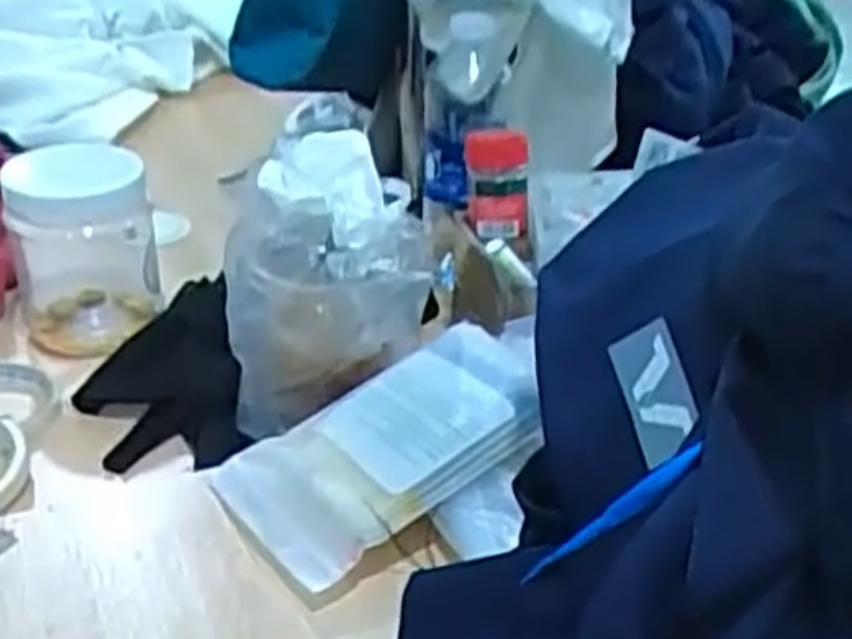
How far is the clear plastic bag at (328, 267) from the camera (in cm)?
62.9
